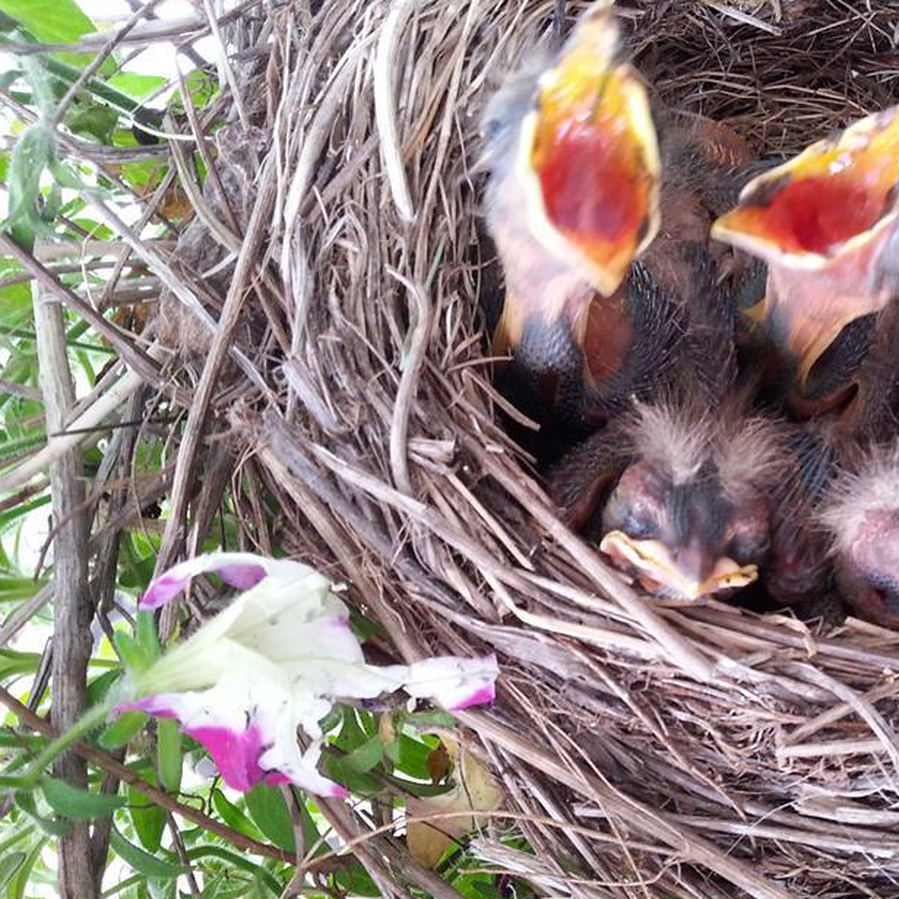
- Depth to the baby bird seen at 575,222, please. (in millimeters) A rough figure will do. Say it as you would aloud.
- Two hundred thirty-two millimetres
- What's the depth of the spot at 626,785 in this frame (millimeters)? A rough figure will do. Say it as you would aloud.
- Two hundred fifty-one millimetres
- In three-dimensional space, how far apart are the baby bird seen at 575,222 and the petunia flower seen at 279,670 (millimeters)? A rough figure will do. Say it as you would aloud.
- Sixty-nine millimetres
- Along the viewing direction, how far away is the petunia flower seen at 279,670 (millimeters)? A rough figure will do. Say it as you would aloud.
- Two hundred fifteen millimetres
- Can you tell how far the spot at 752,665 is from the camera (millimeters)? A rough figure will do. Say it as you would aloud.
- Two hundred forty-five millimetres
